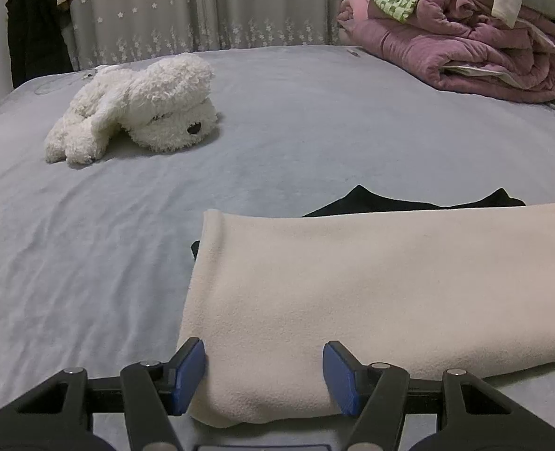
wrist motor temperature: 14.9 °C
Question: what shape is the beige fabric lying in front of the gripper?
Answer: roughly a long rectangle

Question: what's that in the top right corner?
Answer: It's a bunched-up quilt with some other fabric on top.

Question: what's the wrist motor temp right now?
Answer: The wrist motor is at 14.9 °C.

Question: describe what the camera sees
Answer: A gripper is over a grey-sheeted bed with beige and black fabric on it, a fluffy white stuffed animal behind, and a bundled pinkish-purple quilt at the back.

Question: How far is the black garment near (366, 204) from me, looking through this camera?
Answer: About 11.1 inches

